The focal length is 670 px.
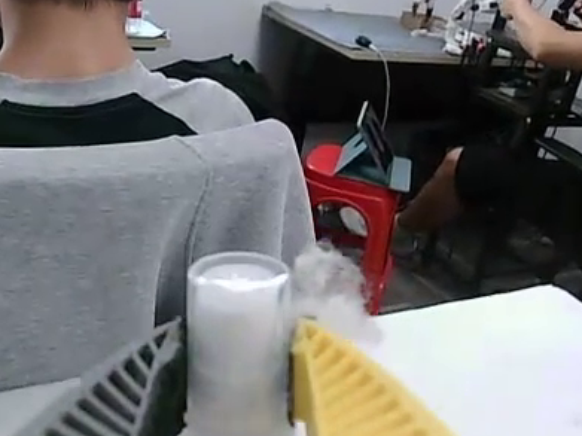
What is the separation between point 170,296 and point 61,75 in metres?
0.21

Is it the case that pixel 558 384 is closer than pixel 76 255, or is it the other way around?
pixel 76 255

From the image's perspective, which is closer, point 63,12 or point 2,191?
point 2,191

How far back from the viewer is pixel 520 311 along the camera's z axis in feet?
2.35

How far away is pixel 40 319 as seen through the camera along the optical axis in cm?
45.0

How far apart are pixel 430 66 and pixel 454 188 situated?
1.333 ft

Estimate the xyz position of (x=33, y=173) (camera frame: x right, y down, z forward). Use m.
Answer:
(-0.163, -0.028, 0.417)

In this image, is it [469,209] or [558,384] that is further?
[469,209]

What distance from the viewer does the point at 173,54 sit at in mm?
2205

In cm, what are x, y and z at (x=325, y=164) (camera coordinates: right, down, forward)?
(9.8, -15.4, 193.5)

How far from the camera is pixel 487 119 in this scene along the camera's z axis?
223.1 centimetres

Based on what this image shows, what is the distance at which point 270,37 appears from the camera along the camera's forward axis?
2.35 m

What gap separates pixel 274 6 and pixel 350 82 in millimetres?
370

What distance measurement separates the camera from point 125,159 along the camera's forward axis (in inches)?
17.83

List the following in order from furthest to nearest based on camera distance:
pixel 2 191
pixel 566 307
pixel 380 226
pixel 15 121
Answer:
pixel 380 226 → pixel 566 307 → pixel 15 121 → pixel 2 191

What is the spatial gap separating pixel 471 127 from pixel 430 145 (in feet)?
0.62

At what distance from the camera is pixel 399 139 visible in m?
2.21

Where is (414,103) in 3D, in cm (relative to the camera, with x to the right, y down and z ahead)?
(40.3, -37.5, 221.9)

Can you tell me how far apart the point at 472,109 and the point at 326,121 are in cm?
48.6

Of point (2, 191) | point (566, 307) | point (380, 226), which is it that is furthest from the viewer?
point (380, 226)

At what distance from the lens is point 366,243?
1.86 meters

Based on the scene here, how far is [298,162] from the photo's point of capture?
0.55 m

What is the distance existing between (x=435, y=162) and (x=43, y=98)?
1.79 m
